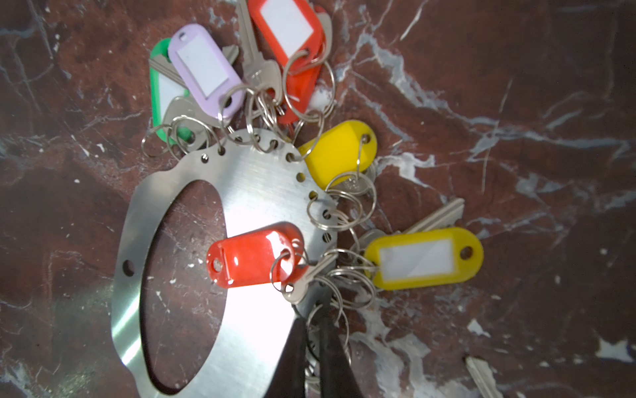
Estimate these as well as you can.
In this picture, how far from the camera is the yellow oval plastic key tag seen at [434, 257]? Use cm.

~9.5 cm

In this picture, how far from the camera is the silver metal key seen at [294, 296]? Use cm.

~10.2 cm

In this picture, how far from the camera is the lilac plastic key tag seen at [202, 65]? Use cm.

~10.5 cm

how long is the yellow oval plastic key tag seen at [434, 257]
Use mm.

~44 mm

